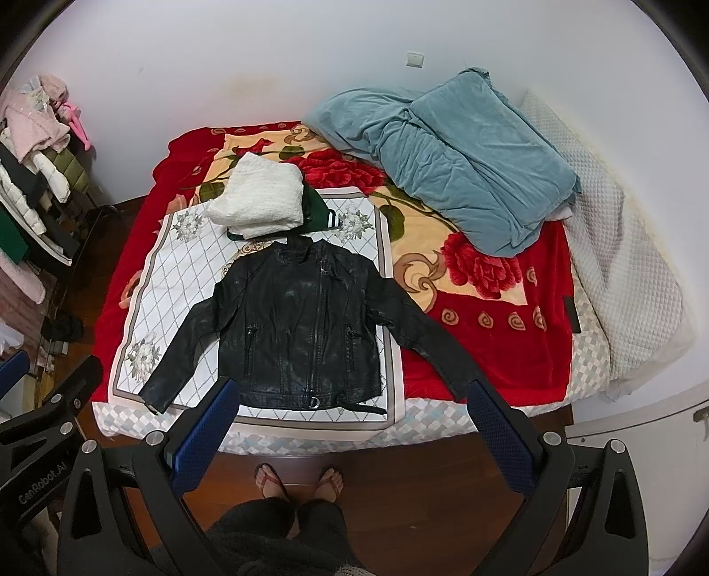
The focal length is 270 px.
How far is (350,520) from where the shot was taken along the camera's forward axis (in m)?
0.856

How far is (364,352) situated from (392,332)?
95 millimetres

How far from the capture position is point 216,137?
3.913 feet

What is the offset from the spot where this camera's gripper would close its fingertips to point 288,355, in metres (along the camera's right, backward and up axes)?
(-0.150, -0.541, -0.096)

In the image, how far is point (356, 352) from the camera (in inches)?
27.06

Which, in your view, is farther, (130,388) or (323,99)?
(323,99)

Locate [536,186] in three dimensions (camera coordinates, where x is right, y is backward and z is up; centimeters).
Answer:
(68.7, -76.5, 42.0)

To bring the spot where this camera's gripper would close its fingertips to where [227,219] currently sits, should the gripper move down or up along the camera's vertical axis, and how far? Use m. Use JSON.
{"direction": "up", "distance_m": 0.283}

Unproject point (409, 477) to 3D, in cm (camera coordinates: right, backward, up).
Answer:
(25.3, -94.9, -72.2)

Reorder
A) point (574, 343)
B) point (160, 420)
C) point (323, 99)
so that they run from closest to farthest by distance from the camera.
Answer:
point (160, 420), point (574, 343), point (323, 99)

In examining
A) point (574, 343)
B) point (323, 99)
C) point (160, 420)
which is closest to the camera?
point (160, 420)

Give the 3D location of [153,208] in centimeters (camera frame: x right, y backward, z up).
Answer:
(-84.1, -92.4, 40.7)

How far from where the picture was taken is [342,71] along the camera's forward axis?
1.026m

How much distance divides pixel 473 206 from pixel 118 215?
2.427 meters

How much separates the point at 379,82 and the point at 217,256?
118.4 cm

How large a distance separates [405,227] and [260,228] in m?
0.491

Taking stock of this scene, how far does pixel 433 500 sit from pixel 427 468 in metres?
0.166

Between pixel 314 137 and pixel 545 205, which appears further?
pixel 314 137

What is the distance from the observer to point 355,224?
0.926 metres

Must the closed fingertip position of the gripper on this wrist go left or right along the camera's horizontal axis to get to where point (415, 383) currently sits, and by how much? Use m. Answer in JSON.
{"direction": "right", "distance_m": 0.169}

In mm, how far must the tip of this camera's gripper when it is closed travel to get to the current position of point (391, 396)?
564

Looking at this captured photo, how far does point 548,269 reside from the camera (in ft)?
2.839

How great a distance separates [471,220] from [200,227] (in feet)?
3.214

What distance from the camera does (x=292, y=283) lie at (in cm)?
77.6

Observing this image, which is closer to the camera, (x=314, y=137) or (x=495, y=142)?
(x=495, y=142)

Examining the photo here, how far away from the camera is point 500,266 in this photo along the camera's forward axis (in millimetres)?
885

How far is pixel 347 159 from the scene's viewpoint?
43.59 inches
